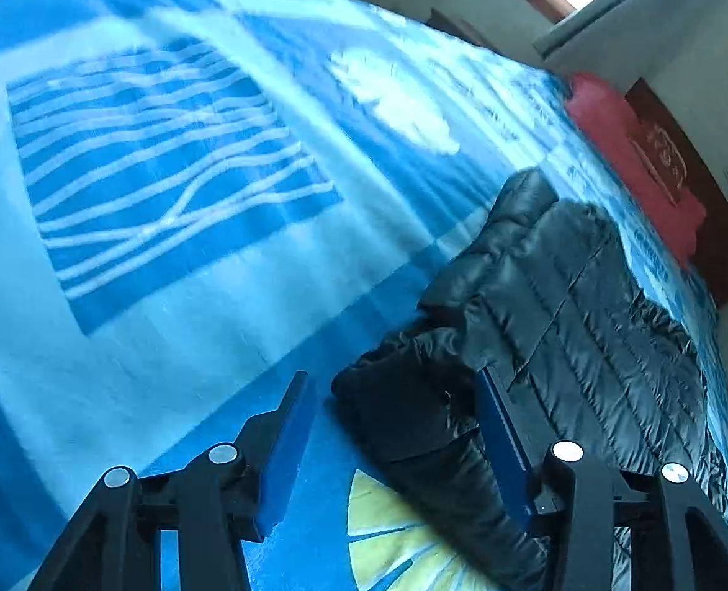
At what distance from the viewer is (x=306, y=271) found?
16.8cm

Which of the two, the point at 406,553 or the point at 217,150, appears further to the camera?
the point at 217,150

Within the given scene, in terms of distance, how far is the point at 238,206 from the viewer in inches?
6.38

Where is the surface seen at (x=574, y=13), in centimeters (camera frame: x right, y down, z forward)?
(93.0, -128.6, 116.6)

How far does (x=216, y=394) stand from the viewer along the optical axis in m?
0.121

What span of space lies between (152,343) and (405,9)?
230.0cm

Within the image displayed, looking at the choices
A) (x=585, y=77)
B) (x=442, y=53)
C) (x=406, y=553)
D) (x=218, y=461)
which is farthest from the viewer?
(x=585, y=77)

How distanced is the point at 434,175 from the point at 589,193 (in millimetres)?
530

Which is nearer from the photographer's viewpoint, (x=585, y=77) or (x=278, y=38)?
(x=278, y=38)

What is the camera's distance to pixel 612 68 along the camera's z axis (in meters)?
1.217

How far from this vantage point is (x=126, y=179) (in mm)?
134

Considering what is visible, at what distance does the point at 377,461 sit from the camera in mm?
140

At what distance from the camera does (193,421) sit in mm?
112

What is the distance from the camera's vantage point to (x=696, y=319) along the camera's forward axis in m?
0.863

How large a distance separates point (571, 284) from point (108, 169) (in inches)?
9.23

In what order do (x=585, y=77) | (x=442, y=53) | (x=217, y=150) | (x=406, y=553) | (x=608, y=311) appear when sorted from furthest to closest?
(x=585, y=77) → (x=442, y=53) → (x=608, y=311) → (x=217, y=150) → (x=406, y=553)

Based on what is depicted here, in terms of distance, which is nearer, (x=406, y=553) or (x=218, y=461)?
(x=218, y=461)

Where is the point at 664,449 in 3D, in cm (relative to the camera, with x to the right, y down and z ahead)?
(17.5, 9.5, 15.9)

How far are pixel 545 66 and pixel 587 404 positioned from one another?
182.0cm

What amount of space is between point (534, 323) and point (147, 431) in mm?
153

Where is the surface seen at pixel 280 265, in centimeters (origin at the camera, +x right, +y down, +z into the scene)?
(-3.6, -1.3, 16.2)

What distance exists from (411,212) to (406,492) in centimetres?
16.2

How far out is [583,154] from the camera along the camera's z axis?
0.843 meters
